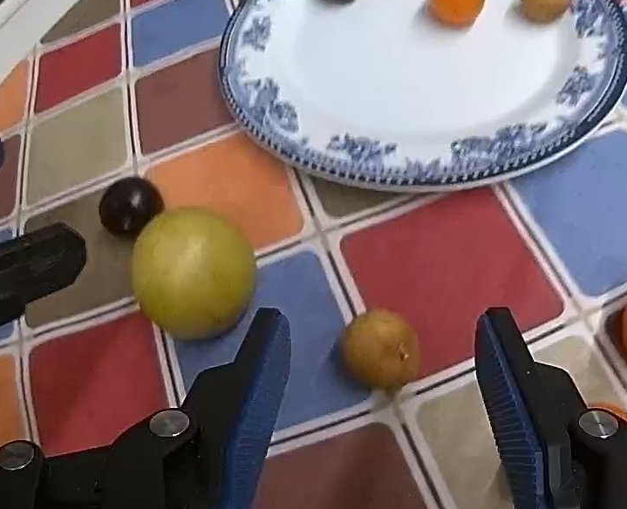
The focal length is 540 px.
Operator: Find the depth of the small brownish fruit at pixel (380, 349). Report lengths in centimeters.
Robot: 17.2 centimeters
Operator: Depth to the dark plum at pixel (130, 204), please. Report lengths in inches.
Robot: 8.9 inches
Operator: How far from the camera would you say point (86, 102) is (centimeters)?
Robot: 30.1 centimeters
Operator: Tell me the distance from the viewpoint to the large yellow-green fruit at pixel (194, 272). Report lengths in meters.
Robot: 0.184 meters
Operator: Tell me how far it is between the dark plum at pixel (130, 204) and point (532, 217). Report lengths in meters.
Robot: 0.170 meters
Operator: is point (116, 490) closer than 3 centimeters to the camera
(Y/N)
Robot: N
